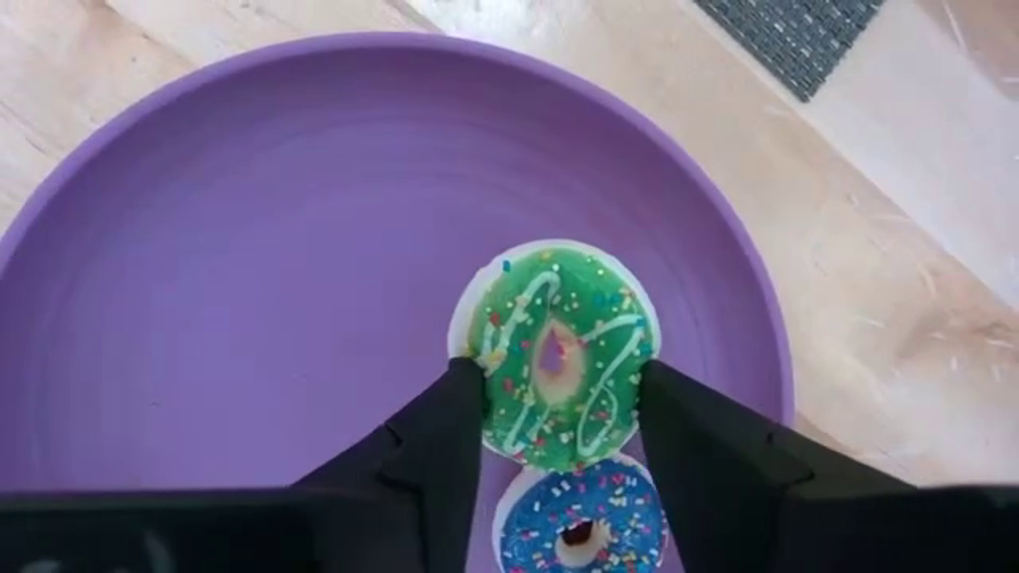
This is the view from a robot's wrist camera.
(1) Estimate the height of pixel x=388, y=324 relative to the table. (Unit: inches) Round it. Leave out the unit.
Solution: 0
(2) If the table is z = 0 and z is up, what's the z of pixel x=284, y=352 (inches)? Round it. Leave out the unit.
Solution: 0
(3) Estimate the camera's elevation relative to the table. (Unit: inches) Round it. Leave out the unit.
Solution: 5
